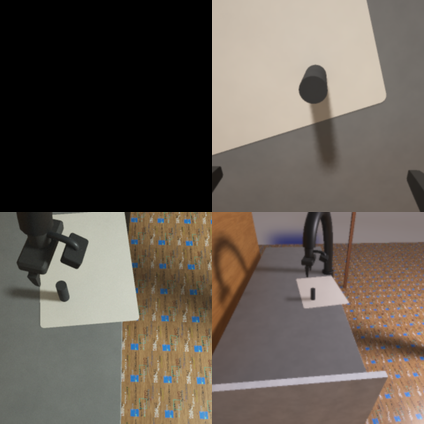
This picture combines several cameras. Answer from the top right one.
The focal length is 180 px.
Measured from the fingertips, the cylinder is 96 mm away.
